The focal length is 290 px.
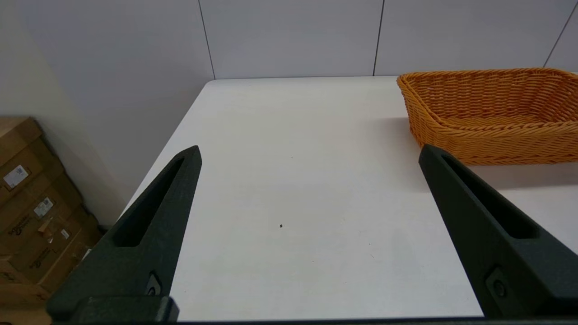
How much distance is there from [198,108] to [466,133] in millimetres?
487

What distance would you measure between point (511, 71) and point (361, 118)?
26.5cm

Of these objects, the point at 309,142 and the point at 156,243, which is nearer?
the point at 156,243

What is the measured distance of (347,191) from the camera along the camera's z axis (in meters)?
0.412

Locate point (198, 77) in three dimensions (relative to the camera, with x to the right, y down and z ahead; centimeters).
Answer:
(-22.8, -21.4, 69.8)

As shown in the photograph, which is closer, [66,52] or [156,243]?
[156,243]

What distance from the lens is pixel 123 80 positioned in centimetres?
69.1

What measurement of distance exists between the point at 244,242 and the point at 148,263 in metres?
0.283

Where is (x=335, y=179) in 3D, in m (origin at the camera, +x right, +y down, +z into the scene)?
(0.062, 0.020, 0.431)

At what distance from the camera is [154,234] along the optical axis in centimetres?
7.7

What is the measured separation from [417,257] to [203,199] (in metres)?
0.282

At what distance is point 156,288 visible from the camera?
0.077m

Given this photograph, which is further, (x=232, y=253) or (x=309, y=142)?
(x=309, y=142)

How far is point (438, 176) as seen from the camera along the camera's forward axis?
0.350 ft

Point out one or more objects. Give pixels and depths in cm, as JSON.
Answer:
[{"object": "orange-tan basket", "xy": [491, 113], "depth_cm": 54.2}]

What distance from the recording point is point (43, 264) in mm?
789

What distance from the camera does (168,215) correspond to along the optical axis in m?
0.086

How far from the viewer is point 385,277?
31.1 centimetres
